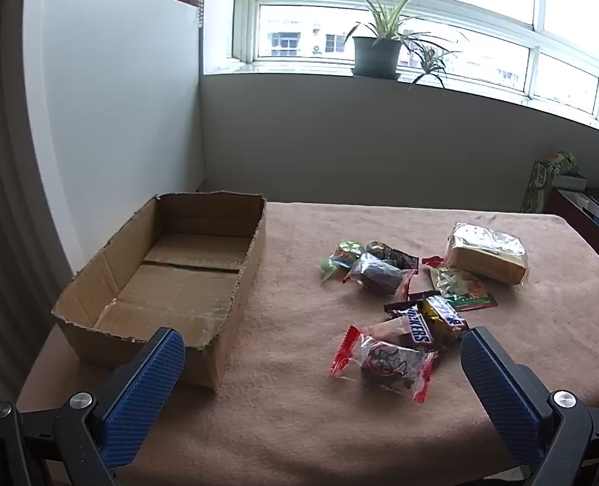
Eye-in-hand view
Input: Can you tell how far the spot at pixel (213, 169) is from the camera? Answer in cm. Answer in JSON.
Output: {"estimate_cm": 95.4}
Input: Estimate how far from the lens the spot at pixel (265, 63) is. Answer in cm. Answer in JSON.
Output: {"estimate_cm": 142.7}
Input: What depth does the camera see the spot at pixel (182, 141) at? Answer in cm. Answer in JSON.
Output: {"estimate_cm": 75.0}
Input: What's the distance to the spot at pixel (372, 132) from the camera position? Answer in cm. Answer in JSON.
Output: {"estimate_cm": 89.0}
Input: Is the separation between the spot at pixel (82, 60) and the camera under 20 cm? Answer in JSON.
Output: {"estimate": false}
